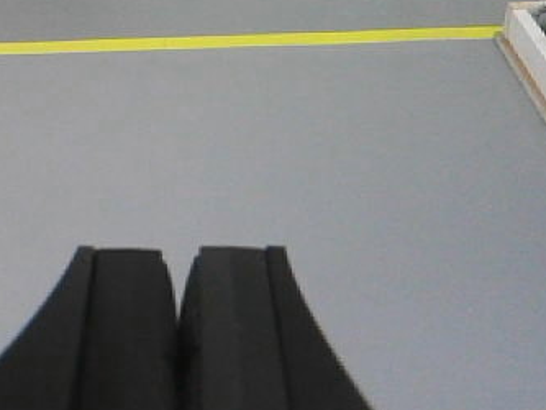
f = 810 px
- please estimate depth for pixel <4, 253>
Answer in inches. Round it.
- About 53 in.
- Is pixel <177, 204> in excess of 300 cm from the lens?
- No.
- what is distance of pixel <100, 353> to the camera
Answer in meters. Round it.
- About 0.11 m.
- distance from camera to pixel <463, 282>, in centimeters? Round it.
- About 132 cm.
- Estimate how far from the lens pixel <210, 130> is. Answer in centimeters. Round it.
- About 159 cm.
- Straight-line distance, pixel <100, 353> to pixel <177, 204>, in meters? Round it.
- About 1.33 m.
